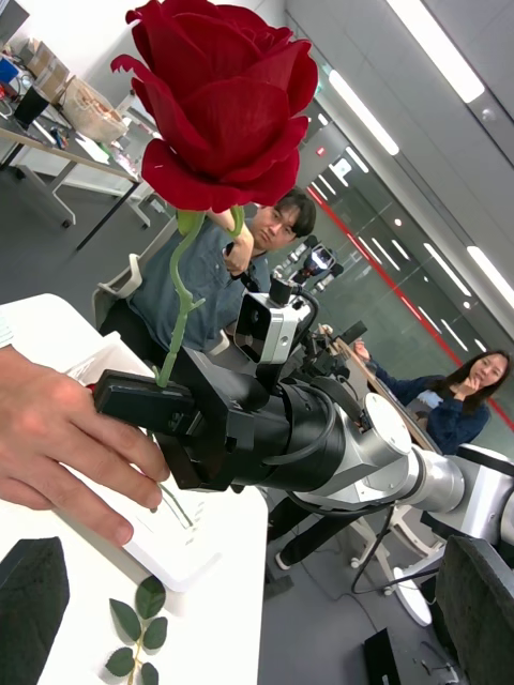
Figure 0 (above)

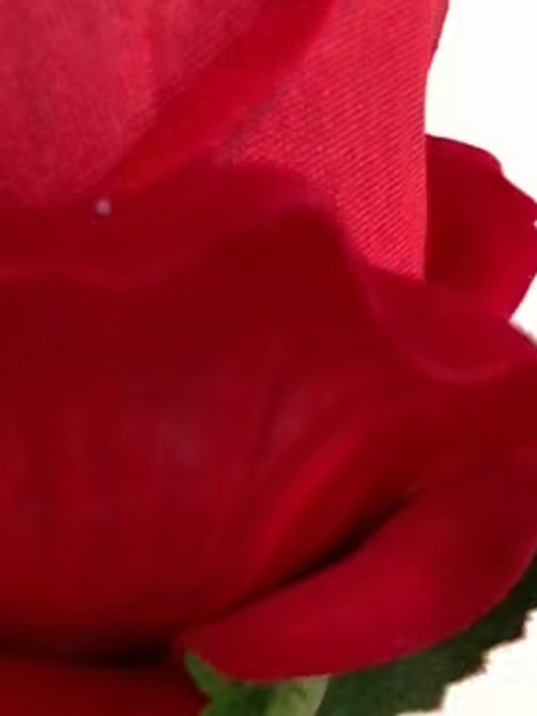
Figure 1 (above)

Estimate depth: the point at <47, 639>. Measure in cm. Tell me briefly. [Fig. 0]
Estimated at 9 centimeters.
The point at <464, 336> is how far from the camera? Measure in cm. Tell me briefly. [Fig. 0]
It's 496 centimeters away.
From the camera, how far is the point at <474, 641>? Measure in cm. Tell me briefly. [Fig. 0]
Around 9 centimeters.
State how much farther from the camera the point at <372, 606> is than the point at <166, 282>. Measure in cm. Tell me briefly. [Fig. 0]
Estimated 139 centimeters.
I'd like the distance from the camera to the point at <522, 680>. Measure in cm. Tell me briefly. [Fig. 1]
Its depth is about 10 centimeters.
